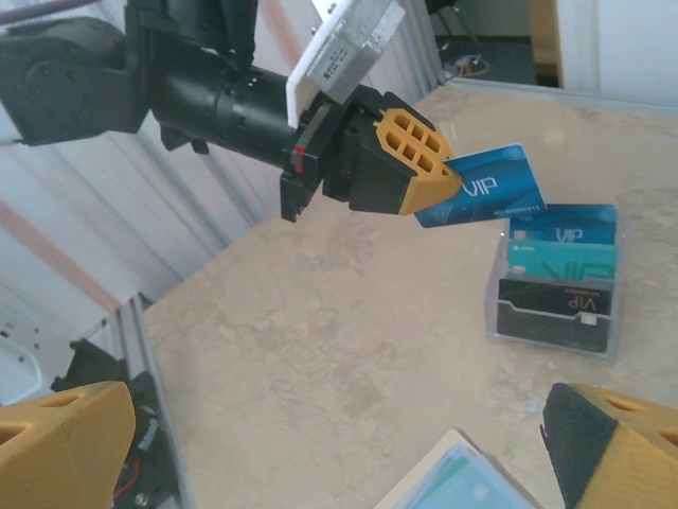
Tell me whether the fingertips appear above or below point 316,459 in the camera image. above
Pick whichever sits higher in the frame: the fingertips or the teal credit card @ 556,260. the teal credit card @ 556,260
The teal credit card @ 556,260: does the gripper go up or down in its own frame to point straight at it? down
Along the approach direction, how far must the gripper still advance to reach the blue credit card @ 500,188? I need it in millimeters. 171 millimeters
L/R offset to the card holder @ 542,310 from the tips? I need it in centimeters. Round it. 18 centimeters to the right
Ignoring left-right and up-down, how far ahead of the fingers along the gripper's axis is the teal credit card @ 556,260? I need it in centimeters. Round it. 27 centimeters
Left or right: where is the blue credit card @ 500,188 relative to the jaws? right
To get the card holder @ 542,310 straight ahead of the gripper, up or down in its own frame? down
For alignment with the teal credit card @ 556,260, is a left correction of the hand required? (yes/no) no
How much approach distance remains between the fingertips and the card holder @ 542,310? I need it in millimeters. 238 millimeters
